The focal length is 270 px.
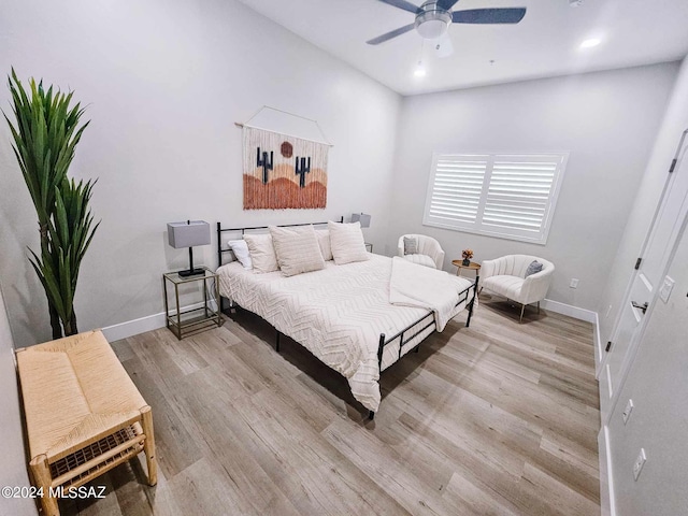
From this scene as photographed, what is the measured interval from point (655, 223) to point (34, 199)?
450 cm

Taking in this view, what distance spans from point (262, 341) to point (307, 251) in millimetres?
1066

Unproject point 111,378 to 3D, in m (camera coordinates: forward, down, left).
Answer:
(1.48, 0.65, 1.26)

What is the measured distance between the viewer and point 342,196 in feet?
14.4

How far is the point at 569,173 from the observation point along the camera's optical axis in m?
3.65

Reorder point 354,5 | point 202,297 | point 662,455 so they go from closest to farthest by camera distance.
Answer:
point 662,455 → point 354,5 → point 202,297

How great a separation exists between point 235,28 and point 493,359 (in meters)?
4.18

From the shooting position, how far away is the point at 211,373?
2260 millimetres

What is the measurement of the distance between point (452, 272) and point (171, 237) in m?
4.25

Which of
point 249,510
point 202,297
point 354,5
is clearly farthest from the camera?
point 202,297

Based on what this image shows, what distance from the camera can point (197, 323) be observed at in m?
2.95

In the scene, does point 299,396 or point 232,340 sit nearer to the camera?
point 299,396

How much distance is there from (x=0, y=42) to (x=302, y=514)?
3333mm

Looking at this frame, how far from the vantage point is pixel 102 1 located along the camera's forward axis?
2.05 metres

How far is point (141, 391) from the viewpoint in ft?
6.66

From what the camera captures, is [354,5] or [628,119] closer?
[354,5]

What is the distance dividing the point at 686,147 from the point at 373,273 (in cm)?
279

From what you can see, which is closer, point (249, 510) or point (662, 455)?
point (662, 455)

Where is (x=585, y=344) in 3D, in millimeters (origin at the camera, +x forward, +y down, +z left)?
(3150, 994, -2772)

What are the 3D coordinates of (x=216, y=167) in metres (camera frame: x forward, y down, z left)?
(2.89, -0.96, 1.34)

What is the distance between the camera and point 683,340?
1173 mm

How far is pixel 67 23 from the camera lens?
6.39 feet

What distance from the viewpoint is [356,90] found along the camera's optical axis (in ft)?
13.3
